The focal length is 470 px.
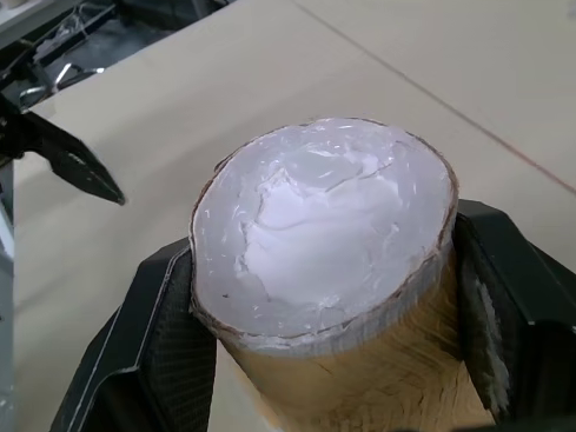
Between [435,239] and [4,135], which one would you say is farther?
[4,135]

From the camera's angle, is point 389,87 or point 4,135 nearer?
point 4,135

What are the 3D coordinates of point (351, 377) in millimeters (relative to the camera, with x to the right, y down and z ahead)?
(10, 26, 74)

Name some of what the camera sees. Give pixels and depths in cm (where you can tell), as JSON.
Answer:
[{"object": "tan-yellow tapered paper cup", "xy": [341, 278], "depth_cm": 7.4}, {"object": "cream table", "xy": [205, 104]}]

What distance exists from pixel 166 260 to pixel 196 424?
0.092 ft

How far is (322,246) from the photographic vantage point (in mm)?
80

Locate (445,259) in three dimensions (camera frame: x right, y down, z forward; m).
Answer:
(0.025, 0.007, 0.074)

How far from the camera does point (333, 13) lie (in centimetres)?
55.9

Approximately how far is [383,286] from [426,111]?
1.165ft

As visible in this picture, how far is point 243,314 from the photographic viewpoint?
74mm

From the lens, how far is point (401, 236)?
0.246 feet

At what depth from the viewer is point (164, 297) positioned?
0.075 m

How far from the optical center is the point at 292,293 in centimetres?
7.5

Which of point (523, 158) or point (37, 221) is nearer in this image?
point (523, 158)

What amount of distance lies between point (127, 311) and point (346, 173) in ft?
0.150

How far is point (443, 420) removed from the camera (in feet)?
0.288

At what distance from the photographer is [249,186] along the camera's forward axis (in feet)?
0.309

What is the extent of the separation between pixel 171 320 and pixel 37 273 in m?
0.371
